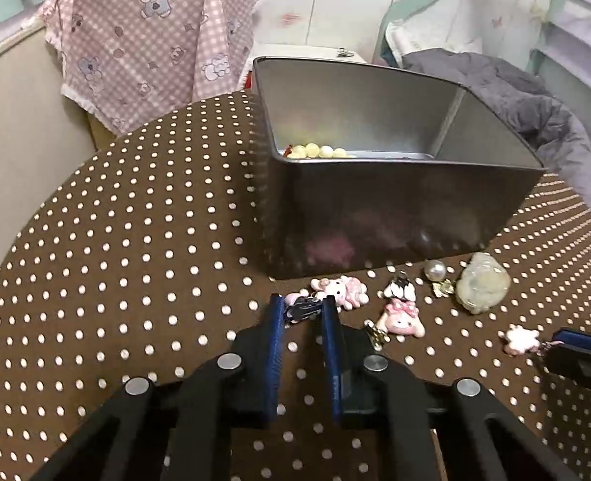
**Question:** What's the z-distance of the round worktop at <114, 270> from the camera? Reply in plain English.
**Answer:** 0.127 metres, roughly.

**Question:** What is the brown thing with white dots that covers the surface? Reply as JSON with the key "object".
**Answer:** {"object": "tablecloth"}

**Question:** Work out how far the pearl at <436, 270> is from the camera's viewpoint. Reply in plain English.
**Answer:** Roughly 0.140 metres from the viewpoint.

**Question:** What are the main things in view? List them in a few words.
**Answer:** Open container, small charms and beads, dotted tablecloth, gripper, hanging cloth, bedding

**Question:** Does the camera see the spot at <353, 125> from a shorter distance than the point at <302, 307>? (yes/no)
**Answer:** no

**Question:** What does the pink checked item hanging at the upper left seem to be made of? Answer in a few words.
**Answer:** Thin printed fabric

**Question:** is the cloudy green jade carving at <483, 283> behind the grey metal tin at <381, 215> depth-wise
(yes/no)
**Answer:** yes

